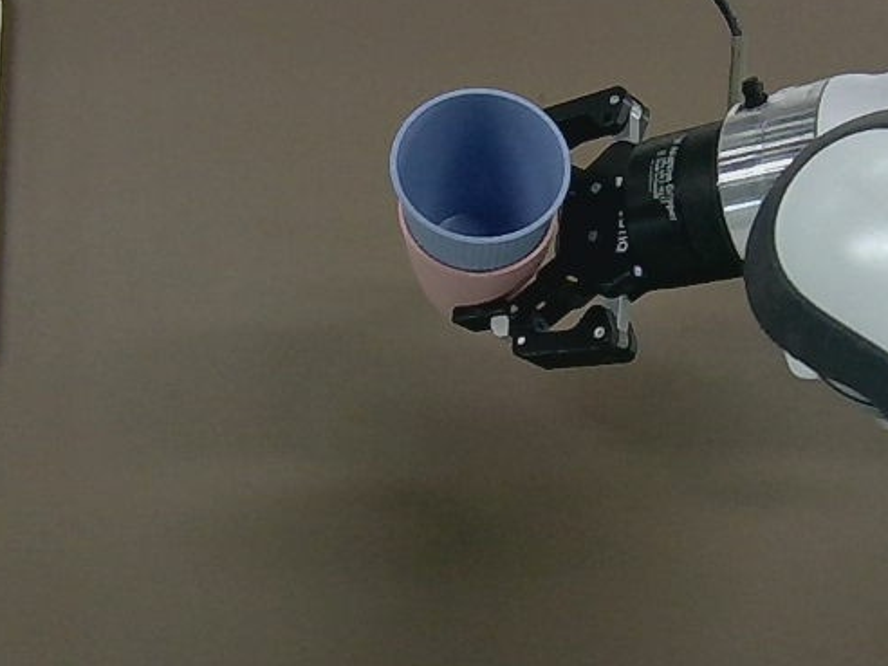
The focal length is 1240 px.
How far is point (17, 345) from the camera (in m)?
0.850
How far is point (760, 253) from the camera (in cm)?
42.2
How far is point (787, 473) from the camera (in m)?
0.849
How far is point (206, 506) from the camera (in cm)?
84.8
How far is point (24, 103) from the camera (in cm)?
88.0
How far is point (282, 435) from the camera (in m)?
0.852
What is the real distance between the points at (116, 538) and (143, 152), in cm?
27.2
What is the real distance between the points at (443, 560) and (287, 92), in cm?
34.9
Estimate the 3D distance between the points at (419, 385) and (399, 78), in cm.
22.1
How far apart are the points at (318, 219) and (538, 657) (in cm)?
34.1
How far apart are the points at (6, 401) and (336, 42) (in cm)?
34.0
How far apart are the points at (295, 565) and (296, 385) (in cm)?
12.4
